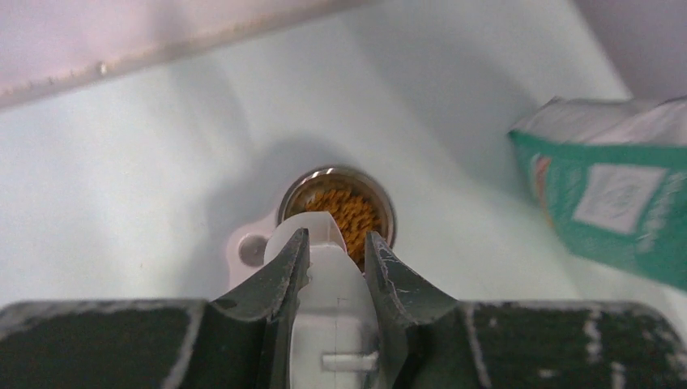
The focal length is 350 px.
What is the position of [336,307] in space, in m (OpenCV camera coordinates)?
(-0.002, 0.030, 0.092)

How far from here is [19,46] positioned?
1.149ft

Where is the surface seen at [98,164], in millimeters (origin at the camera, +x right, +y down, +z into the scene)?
(-282, -35, 392)

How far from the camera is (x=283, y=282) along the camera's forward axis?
8.9 cm

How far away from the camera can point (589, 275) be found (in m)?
0.50

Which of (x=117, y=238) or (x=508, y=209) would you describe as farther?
(x=508, y=209)

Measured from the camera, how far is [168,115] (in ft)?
1.38

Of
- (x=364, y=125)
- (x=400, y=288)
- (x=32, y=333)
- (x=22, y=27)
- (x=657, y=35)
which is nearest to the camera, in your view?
(x=32, y=333)

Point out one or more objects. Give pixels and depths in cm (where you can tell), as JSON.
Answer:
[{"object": "clear plastic scoop", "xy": [331, 275]}, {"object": "bag", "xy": [616, 203], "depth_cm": 29.4}]

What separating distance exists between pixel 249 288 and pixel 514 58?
614 mm

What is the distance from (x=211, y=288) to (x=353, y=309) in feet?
1.13

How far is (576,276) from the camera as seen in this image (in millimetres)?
498

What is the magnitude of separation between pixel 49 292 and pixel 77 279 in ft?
0.09

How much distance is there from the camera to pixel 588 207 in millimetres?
321

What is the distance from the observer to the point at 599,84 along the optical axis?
1.947 feet

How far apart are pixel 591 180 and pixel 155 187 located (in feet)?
1.49

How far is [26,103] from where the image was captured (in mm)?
392

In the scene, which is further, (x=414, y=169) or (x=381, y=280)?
(x=414, y=169)
